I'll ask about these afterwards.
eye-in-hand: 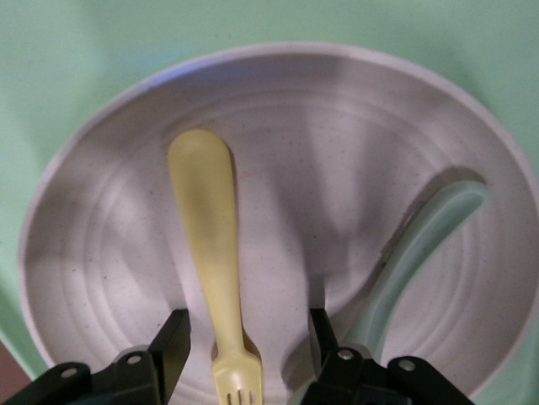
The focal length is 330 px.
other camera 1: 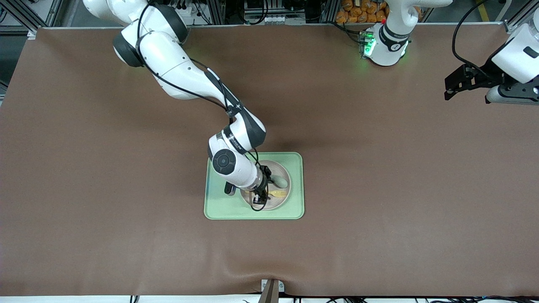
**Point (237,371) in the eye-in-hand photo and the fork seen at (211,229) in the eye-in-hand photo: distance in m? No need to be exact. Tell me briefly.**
roughly 0.08 meters

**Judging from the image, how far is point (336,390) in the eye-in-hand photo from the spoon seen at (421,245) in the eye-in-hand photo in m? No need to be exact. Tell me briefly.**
Approximately 0.07 meters.

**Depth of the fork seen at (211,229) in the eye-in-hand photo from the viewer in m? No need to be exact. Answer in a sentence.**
It's about 0.12 meters away.

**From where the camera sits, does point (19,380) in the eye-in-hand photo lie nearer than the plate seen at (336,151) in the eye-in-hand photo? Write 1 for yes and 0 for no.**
0

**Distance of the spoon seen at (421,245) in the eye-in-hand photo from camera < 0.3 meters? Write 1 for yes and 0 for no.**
1

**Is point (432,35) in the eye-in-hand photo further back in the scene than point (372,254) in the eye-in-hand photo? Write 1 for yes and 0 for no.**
0

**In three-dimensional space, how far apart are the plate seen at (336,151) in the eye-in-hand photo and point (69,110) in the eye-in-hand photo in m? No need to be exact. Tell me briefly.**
Roughly 0.10 meters.

